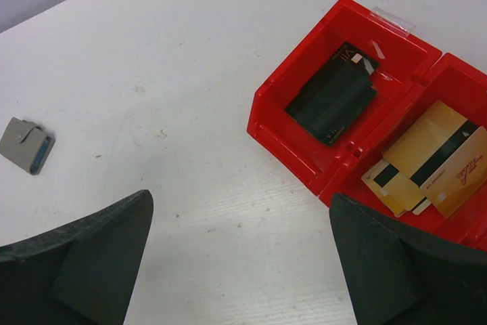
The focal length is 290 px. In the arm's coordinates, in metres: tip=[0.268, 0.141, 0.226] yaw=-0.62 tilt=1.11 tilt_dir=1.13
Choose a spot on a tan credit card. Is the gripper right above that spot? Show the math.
Tan credit card: at (472, 164)
Where the gripper would land: (304, 212)
Gap right in the image: about 0.174 m
Gap up in the image: about 0.045 m
Image right, in the arm's axes = (cos(yaw), sin(yaw)) = (cos(-0.62), sin(-0.62)) = (0.814, -0.581)
Image up, in the arm's axes = (-sin(yaw), cos(yaw)) = (0.581, 0.814)
Move = gap right * image right + gap up * image up = 0.174 * (0.814, -0.581) + 0.045 * (0.581, 0.814) = (0.168, -0.064) m
New position = tip + move = (0.268, 0.141) + (0.168, -0.064) = (0.436, 0.077) m
Distance to move = sqrt(0.168^2 + (-0.064)^2) = 0.180 m
Lined up (within 0.02 m)? 0.180 >= 0.02, so no
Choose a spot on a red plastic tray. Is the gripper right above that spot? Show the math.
Red plastic tray: at (416, 80)
Where the gripper would land: (304, 212)
Gap right in the image: about 0.120 m
Gap up in the image: about 0.116 m
Image right, in the arm's axes = (cos(yaw), sin(yaw)) = (cos(-0.62), sin(-0.62)) = (0.814, -0.581)
Image up, in the arm's axes = (-sin(yaw), cos(yaw)) = (0.581, 0.814)
Move = gap right * image right + gap up * image up = 0.120 * (0.814, -0.581) + 0.116 * (0.581, 0.814) = (0.165, 0.025) m
New position = tip + move = (0.268, 0.141) + (0.165, 0.025) = (0.433, 0.166) m
Distance to move = sqrt(0.165^2 + 0.025^2) = 0.167 m
Lined up (within 0.02 m)? 0.167 >= 0.02, so no
